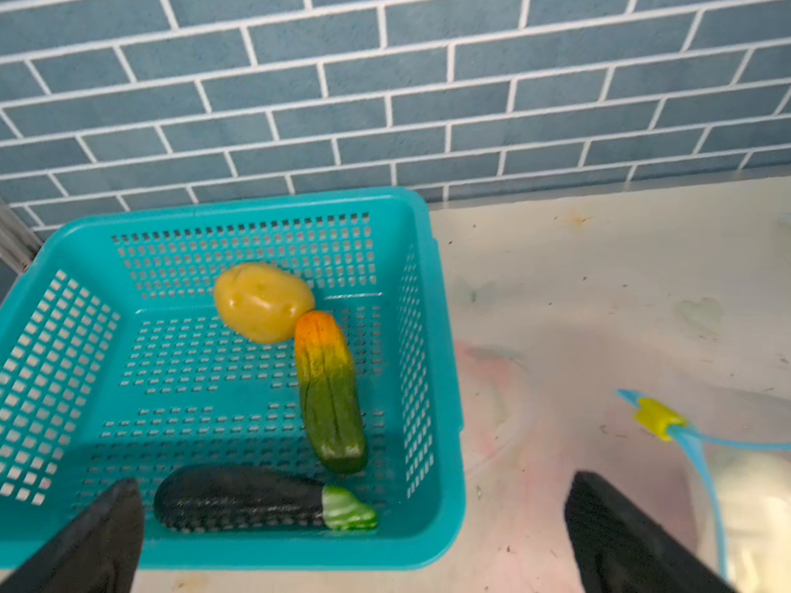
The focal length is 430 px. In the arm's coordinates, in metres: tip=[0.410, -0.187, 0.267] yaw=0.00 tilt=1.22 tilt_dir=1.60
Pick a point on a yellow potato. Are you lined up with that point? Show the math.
Yellow potato: at (264, 297)
Where the gripper would land if lowered straight down: below the image
Gap right in the image ≈ -0.092 m
Gap up in the image ≈ 0.201 m
Image right, in the arm's axes = (cos(yaw), sin(yaw)) = (cos(0.00), sin(0.00)) = (1.000, 0.000)
Image up, in the arm's axes = (-sin(yaw), cos(yaw)) = (0.000, 1.000)
Move = gap right * image right + gap up * image up = -0.092 * (1.000, 0.000) + 0.201 * (0.000, 1.000) = (-0.092, 0.201) m
Target = tip + move = (0.410, -0.187) + (-0.092, 0.201) = (0.318, 0.014) m
Distance to move = sqrt((-0.092)^2 + 0.201^2) = 0.221 m
Lined up (within 0.02 m)? 0.221 >= 0.02, so no
